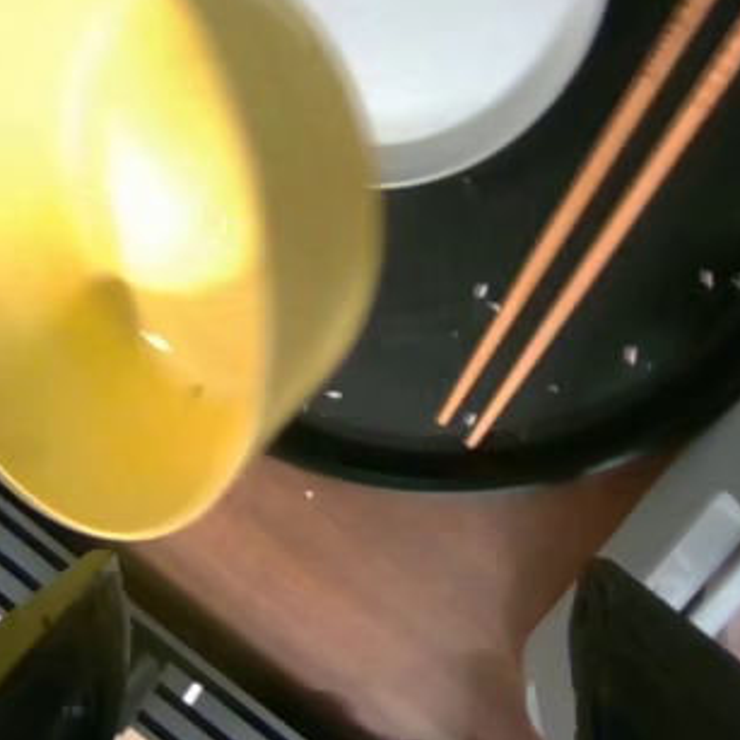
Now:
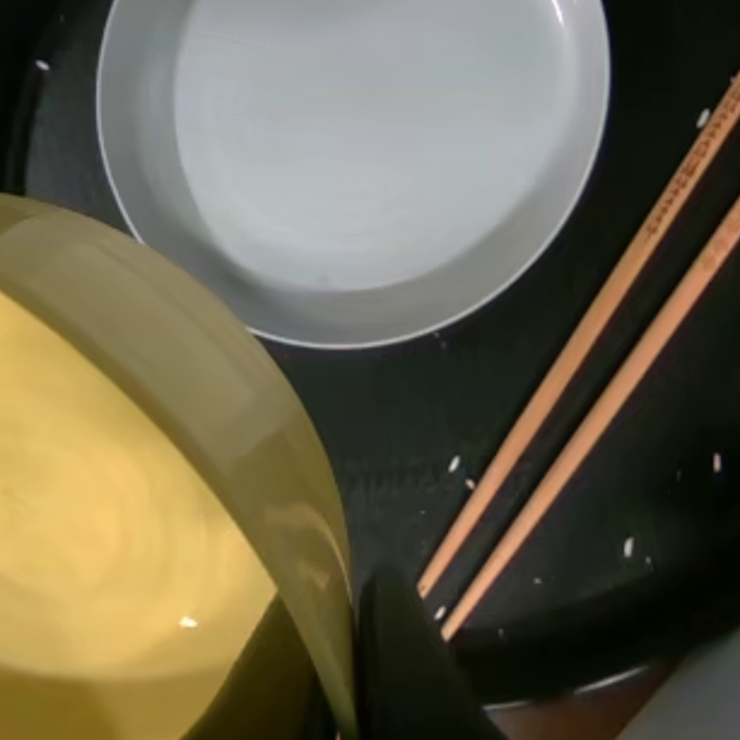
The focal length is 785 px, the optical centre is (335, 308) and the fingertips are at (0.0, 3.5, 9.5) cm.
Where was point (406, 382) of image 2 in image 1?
[438, 222]
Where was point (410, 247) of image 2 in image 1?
[440, 104]
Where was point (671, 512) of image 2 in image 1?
[667, 324]
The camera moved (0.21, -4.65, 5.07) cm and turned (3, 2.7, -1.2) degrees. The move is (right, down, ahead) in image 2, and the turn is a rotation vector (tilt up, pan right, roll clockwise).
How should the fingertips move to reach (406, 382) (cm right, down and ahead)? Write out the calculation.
Match in image 1: (438, 222)
Lens distortion: small
With the camera's turn undone = (438, 222) rotated by (-3, -2.7, 1.2) degrees = (402, 265)
Parallax in y = 265 - 382 = -117 px
Pixels from centre = 265 - 308 = -43 px
Depth = (focal length * move down - pixels from centre * move ahead) / parallax = (785 * (-4.65) - (-43) * 5.07) / (-117) = (-3650.25 - (-218.01)) / (-117) = -3432.24 / (-117) = 29.3 cm
Right of the camera = (x - centre x) * depth / focal length = (406 - 335) * 29.3 / 785 = 2.7 cm
Down from the camera = (y - centre y) * depth / focal length = (382 - 308) * 29.3 / 785 = 2.8 cm
From the fingertips = (right, down, depth) - fingertips = (2.7, 2.8, 29.3) - (0.0, 3.5, 9.5) = (2.7, -0.7, 19.8) cm
Is that point where the fingertips would close? no
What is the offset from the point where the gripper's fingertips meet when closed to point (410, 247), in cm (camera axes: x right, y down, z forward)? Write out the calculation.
Match in image 1: (440, 104)
Lens distortion: small
With the camera's turn undone = (440, 104) rotated by (-3, -2.7, 1.2) degrees = (405, 150)
Parallax in y = 150 - 247 = -97 px
Pixels from centre = 150 - 308 = -158 px
Depth = (focal length * move down - pixels from centre * move ahead) / parallax = (785 * (-4.65) - (-158) * 5.07) / (-97) = (-3650.25 - (-801.06)) / (-97) = -2849.19 / (-97) = 29.4 cm
Right of the camera = (x - centre x) * depth / focal length = (410 - 335) * 29.4 / 785 = 2.8 cm
Down from the camera = (y - centre y) * depth / focal length = (247 - 308) * 29.4 / 785 = -2.3 cm
From the fingertips = (right, down, depth) - fingertips = (2.8, -2.3, 29.4) - (0.0, 3.5, 9.5) = (2.8, -5.8, 19.9) cm
Is that point where the fingertips would close? no
